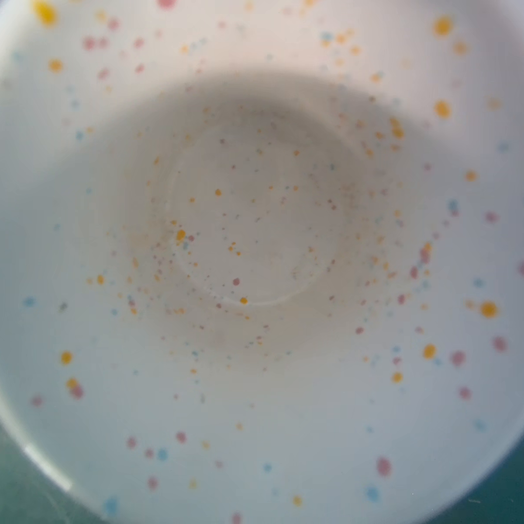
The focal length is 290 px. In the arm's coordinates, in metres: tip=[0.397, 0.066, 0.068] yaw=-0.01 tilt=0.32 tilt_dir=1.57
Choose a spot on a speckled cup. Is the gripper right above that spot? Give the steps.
Speckled cup: pixel (268, 253)
Going straight down, the gripper lands at: (241, 330)
Gap right in the picture ≈ 0.011 m
Gap up in the picture ≈ 0.041 m
Picture right, in the arm's axes = (cos(yaw), sin(yaw)) = (cos(-0.01), sin(-0.01)) = (1.000, -0.010)
Picture up, in the arm's axes = (-sin(yaw), cos(yaw)) = (0.010, 1.000)
Move = gap right × picture right + gap up × picture up = 0.011 × (1.000, -0.010) + 0.041 × (0.010, 1.000) = (0.011, 0.041) m
New position = tip + move = (0.397, 0.066) + (0.011, 0.041) = (0.408, 0.107) m
Distance to move = √(0.011² + 0.041²) = 0.042 m
Lined up (within 0.02 m)? 0.042 ≥ 0.02, so no
